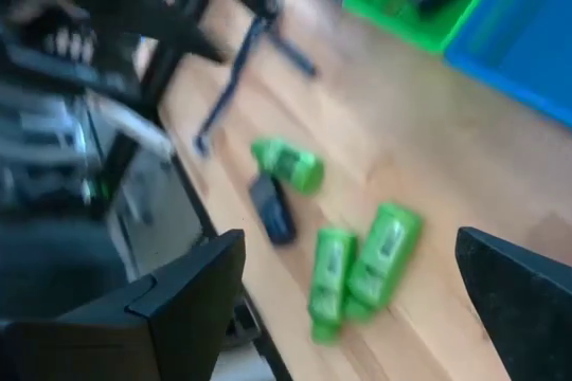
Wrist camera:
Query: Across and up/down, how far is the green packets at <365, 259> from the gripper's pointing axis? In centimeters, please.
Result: 2.1 cm to the right, 9.4 cm down
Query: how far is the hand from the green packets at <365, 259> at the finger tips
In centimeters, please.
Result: around 17.2 cm
